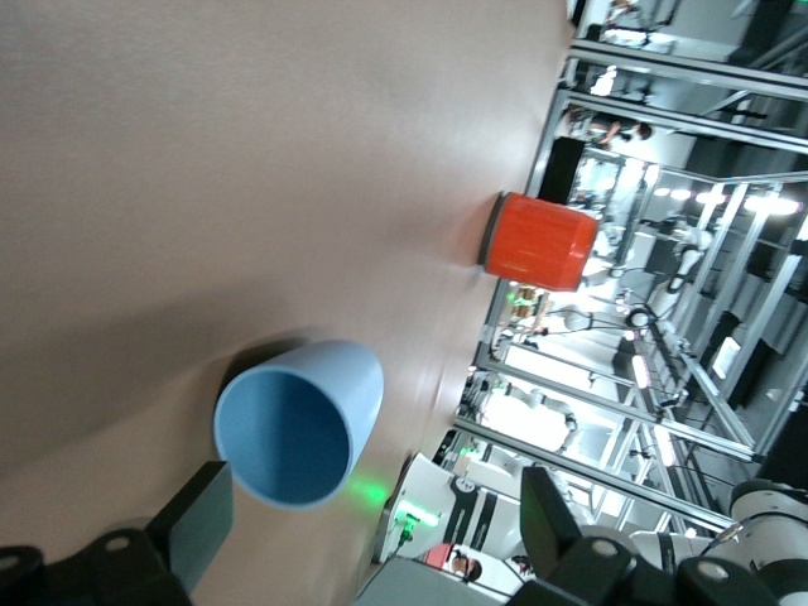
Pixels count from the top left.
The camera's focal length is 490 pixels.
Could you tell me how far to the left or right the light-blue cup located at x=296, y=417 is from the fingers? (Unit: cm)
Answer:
left 5.9
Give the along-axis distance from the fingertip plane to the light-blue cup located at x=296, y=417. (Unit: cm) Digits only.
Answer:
13.7
